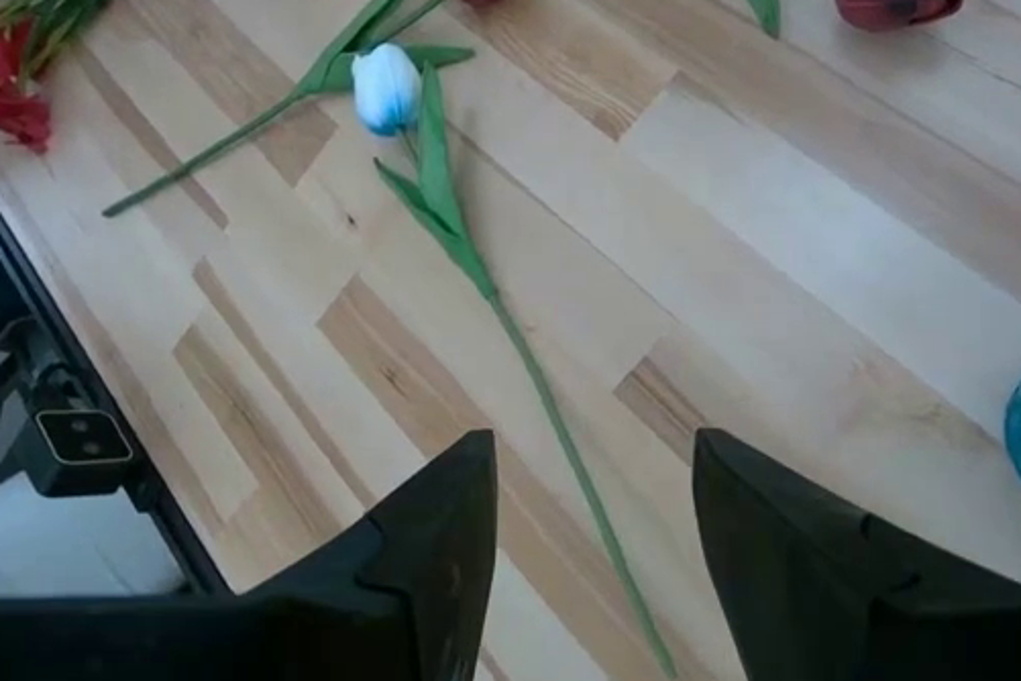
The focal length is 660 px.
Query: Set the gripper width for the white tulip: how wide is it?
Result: 0.034 m
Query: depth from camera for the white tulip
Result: 0.337 m
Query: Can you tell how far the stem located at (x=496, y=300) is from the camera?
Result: 0.328 m
